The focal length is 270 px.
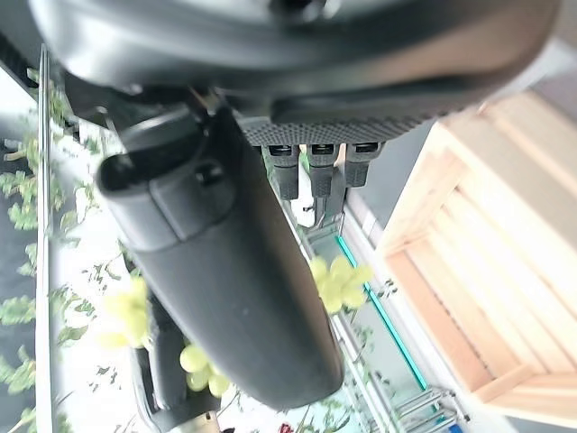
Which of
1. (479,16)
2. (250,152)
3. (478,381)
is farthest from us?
(478,381)

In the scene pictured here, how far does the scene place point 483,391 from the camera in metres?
0.49

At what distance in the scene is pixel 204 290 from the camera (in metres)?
0.06

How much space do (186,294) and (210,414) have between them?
276 millimetres

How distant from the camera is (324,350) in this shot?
85 mm

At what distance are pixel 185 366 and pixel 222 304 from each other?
206 mm

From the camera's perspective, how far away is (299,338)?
76 mm

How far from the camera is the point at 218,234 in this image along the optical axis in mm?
57

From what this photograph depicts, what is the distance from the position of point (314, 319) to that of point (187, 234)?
46 mm

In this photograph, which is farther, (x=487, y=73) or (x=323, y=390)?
(x=323, y=390)

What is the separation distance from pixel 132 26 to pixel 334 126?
57 millimetres

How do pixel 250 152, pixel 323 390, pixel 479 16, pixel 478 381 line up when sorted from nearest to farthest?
pixel 479 16, pixel 250 152, pixel 323 390, pixel 478 381

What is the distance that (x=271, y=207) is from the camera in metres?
0.07

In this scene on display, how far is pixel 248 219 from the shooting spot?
0.06 m

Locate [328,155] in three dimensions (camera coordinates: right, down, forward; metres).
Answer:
(0.022, -0.036, 0.144)

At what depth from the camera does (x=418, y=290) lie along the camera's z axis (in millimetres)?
592

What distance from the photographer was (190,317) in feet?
0.21

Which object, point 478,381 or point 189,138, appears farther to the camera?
point 478,381

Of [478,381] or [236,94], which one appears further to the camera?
[478,381]

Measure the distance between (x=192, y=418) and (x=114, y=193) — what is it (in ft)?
0.94

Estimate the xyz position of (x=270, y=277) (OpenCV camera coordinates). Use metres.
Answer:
(-0.004, 0.013, 0.067)

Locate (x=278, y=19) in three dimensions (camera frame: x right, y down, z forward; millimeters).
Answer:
(-1, -29, 38)
